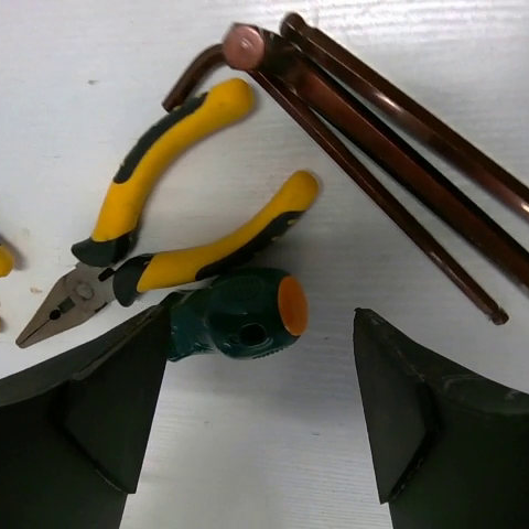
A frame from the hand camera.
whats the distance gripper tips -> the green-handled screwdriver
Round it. About 1 cm.
